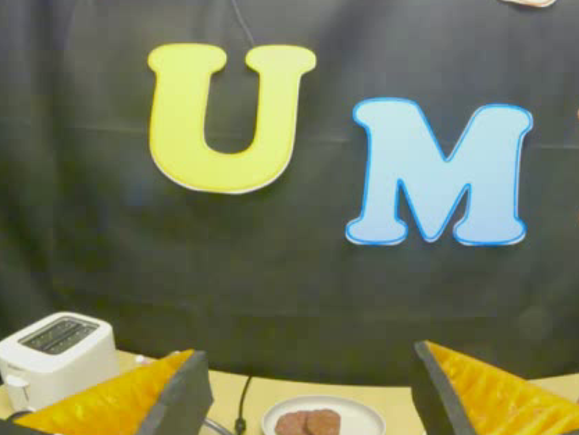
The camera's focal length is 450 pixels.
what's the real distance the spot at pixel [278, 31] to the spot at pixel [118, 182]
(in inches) From the spot at pixel [278, 31] to the spot at pixel [118, 182] it is 20.0 in.
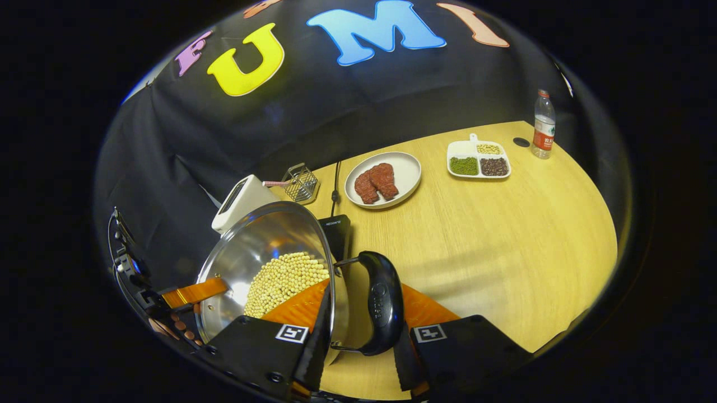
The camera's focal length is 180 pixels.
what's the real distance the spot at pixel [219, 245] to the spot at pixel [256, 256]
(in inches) From the spot at pixel [219, 245] to the spot at pixel [256, 256] it is 2.7 in.
